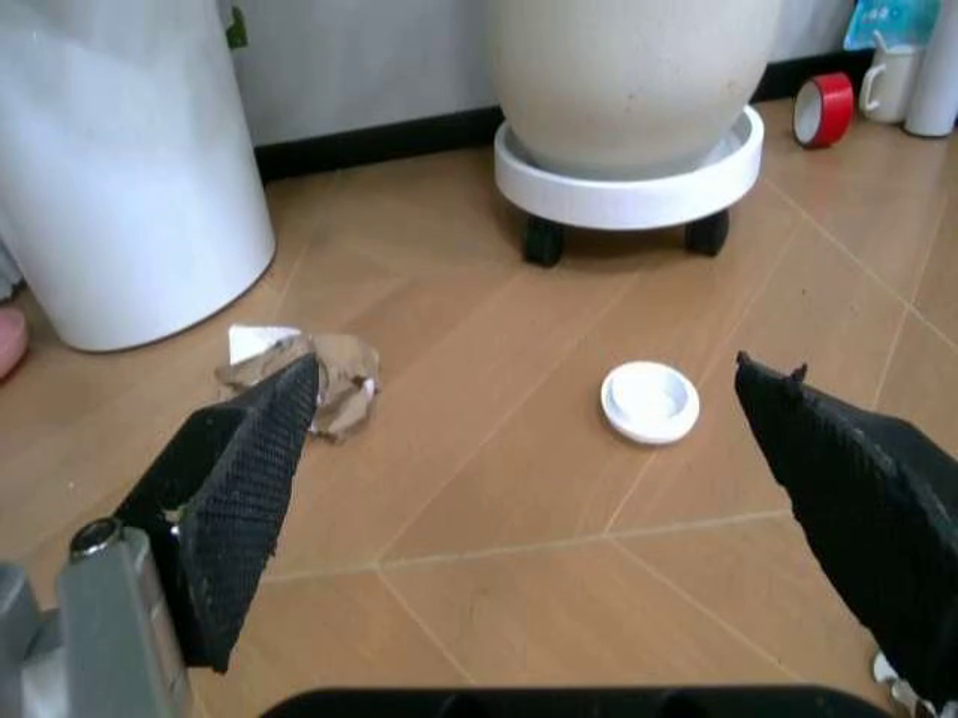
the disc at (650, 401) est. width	10 cm.
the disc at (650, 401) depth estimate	49 cm.
